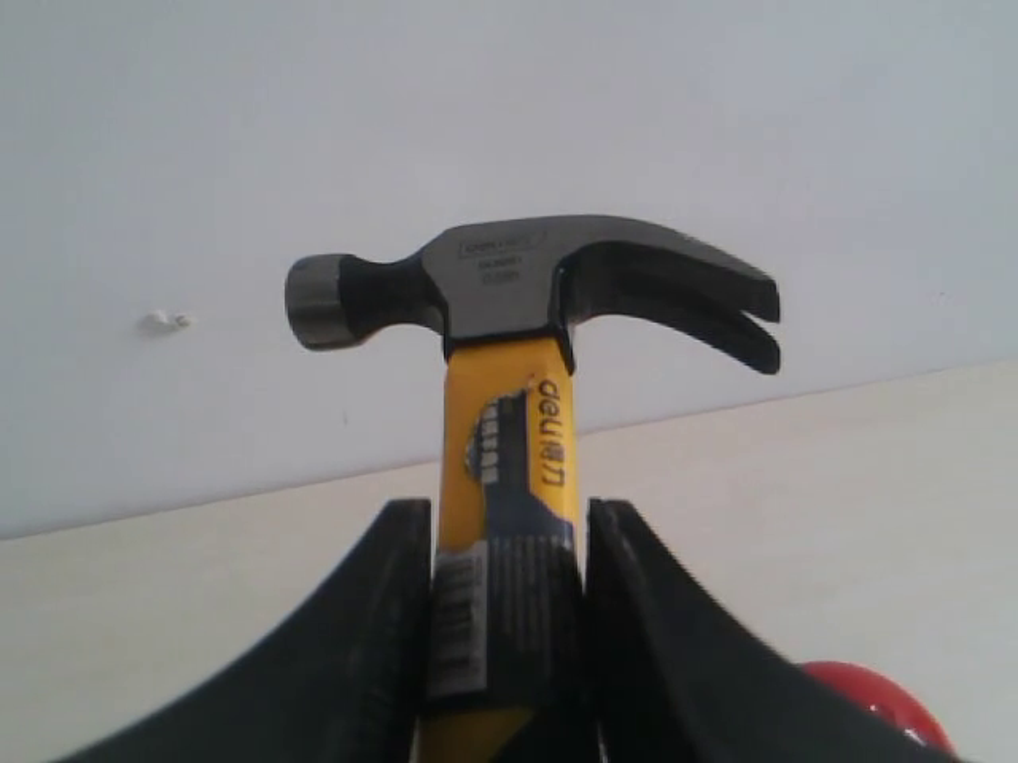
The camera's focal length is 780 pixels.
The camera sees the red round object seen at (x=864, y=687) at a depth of 32.6 cm.
